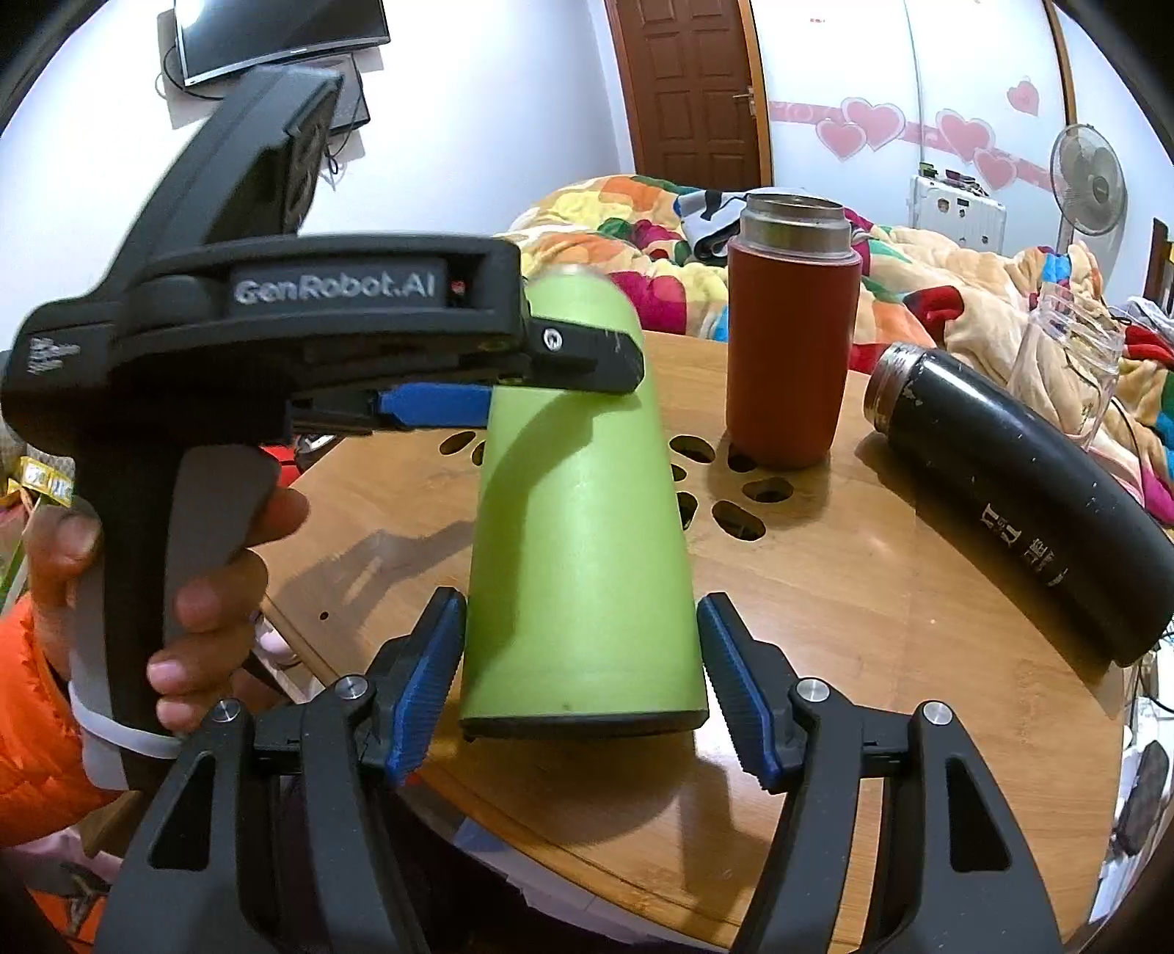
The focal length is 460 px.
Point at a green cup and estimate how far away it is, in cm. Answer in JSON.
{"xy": [580, 529], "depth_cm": 10.9}
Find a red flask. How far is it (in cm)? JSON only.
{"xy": [792, 353], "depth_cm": 17.0}
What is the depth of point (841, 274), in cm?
14.1
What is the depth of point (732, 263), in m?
0.17
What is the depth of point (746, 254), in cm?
15.5
